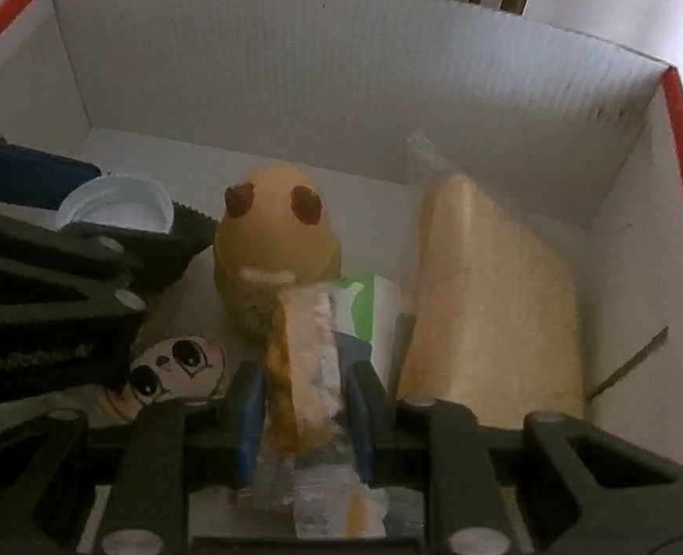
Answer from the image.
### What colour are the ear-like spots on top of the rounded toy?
Dark reddish brown

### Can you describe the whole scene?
A dark gripper reaches into a white cardboard box holding a mix of items. Inside are a rounded tan figure, a face with big dark eyes, a large pale-yellow block in clear wrapping and some smaller wrapped items. A round white cap-like object is on the left.

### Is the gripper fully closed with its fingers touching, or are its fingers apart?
The gripper's fingers are apart, with an item between them in the view.

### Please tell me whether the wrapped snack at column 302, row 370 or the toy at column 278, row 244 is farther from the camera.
toy

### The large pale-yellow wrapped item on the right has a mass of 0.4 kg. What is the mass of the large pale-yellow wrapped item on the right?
0.4 kg

